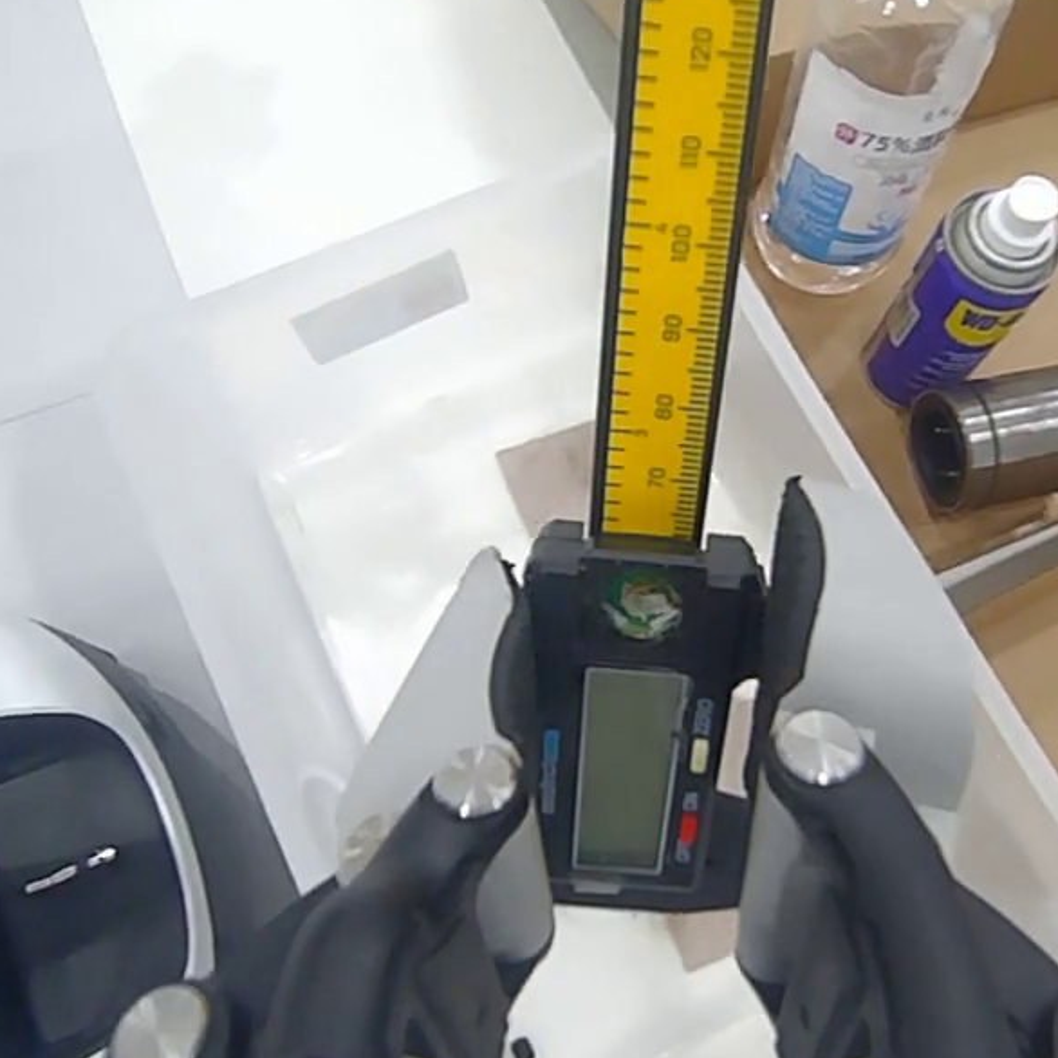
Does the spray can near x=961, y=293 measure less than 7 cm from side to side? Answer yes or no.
yes
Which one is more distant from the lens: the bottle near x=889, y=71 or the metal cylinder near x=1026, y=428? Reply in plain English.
When the bottle near x=889, y=71 and the metal cylinder near x=1026, y=428 are compared by camera distance, the farther is the metal cylinder.
